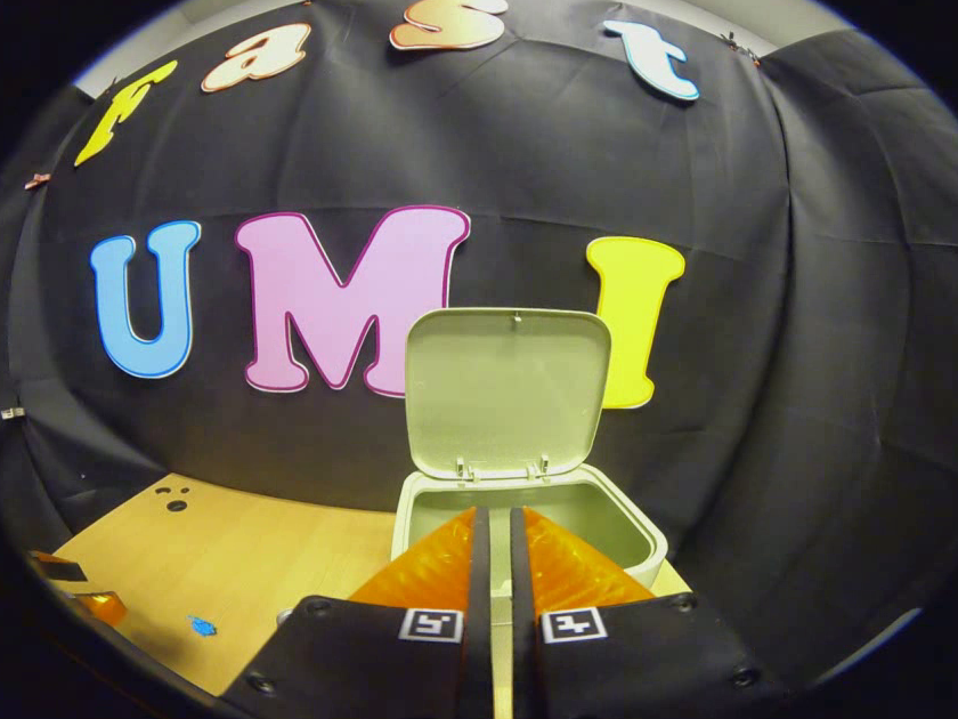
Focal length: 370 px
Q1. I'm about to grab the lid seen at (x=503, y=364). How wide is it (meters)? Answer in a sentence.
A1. The span of the lid seen at (x=503, y=364) from edge to edge is 0.193 m.

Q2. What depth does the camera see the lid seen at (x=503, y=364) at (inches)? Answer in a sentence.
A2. From the viewpoint of this photo, the lid seen at (x=503, y=364) is 13.2 in away.

